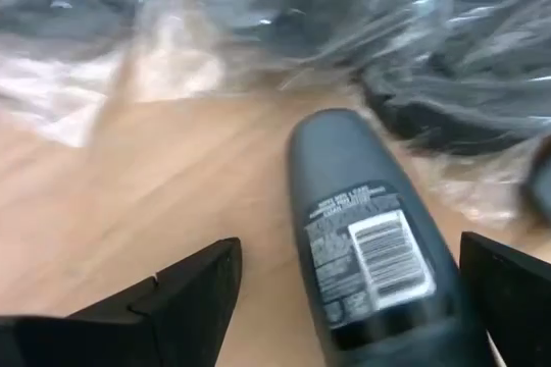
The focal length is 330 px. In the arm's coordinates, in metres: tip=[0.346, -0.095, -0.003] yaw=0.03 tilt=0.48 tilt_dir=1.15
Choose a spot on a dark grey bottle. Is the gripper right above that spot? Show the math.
Dark grey bottle: pixel (360, 240)
Going straight down, the gripper lands at: (347, 245)
Error right in the image ≈ -0.004 m
Error up in the image ≈ 0.003 m
Image right, in the arm's axes = (cos(yaw), sin(yaw)) = (cos(0.03), sin(0.03)) = (1.000, 0.030)
Image up, in the arm's axes = (-sin(yaw), cos(yaw)) = (-0.030, 1.000)
Move = error right · image right + error up · image up = -0.004 · (1.000, 0.030) + 0.003 · (-0.030, 1.000) = (-0.004, 0.003) m
Target = tip + move = (0.346, -0.095) + (-0.004, 0.003) = (0.342, -0.092) m
Distance to move = √((-0.004)² + 0.003²) = 0.005 m
Lined up (within 0.02 m)? 0.005 < 0.02, so yes
